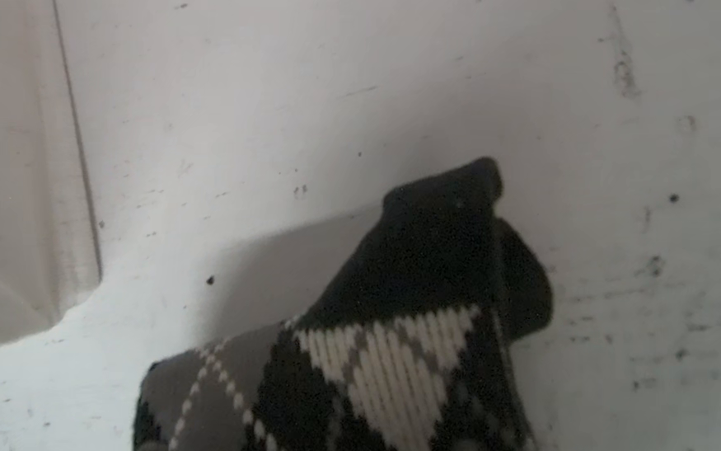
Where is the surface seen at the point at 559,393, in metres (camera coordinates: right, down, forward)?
(0.045, 0.035, 0.137)

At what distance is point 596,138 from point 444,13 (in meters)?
0.046

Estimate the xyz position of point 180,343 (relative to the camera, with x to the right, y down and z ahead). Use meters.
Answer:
(-0.050, 0.030, 0.154)

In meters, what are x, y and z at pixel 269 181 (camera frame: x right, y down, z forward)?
(-0.025, -0.011, 0.147)

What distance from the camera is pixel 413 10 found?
13.9 centimetres

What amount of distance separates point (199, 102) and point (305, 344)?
0.077 metres

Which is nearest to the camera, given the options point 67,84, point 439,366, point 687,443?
point 439,366

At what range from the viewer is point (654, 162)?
0.429 feet

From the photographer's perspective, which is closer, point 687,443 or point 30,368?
point 687,443

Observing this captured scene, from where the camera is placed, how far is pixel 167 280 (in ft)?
0.507

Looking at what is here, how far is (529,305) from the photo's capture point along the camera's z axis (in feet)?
0.436

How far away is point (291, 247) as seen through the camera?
0.147 metres

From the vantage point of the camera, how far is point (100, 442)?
0.527 ft

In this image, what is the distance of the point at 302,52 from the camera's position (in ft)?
0.474

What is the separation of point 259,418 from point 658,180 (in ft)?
0.324

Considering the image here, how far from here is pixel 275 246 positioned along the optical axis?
0.148m

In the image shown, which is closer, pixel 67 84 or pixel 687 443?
pixel 687 443

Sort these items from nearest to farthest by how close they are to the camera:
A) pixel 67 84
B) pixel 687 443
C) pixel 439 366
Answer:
pixel 439 366
pixel 687 443
pixel 67 84

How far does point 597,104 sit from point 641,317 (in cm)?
4.6

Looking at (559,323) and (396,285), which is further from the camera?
(559,323)

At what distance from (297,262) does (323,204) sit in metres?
0.016

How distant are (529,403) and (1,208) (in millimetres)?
136

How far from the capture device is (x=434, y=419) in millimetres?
100
